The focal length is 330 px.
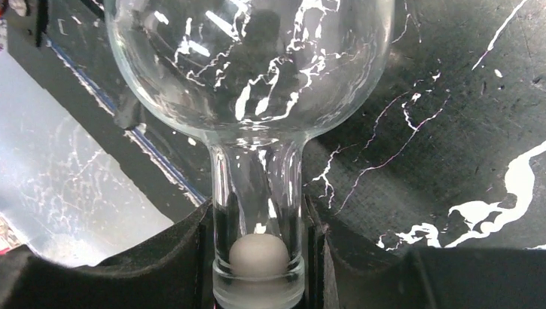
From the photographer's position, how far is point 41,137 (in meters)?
0.397

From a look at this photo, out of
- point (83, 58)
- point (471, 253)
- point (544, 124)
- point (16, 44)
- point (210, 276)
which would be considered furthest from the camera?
point (16, 44)

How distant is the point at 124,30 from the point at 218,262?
7.8cm

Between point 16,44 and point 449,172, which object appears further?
point 16,44

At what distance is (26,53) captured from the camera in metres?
0.345

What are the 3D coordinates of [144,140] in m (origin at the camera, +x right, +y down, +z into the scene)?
(-0.114, -0.012, 0.294)

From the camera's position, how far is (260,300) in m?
0.104

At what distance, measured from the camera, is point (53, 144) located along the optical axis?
388mm

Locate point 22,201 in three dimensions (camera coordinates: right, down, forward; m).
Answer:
(-0.389, 0.074, 0.512)

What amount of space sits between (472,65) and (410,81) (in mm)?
28

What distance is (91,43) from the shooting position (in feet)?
0.947

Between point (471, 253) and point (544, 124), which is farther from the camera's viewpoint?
point (544, 124)

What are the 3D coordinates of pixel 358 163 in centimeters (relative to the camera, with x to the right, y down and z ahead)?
(5.2, 0.5, 19.5)

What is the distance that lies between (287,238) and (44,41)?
33.9 centimetres

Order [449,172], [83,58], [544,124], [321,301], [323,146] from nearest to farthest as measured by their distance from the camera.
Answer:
[321,301] < [544,124] < [449,172] < [323,146] < [83,58]

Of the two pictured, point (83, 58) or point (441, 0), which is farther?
point (83, 58)

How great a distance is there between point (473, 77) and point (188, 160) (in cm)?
21.2

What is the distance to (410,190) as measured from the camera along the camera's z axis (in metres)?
0.184

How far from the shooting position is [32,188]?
0.474 metres

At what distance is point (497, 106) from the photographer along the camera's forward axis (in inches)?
5.87

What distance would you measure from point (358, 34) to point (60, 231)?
52.9cm

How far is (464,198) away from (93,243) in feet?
1.441

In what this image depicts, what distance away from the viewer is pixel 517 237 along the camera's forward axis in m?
0.164
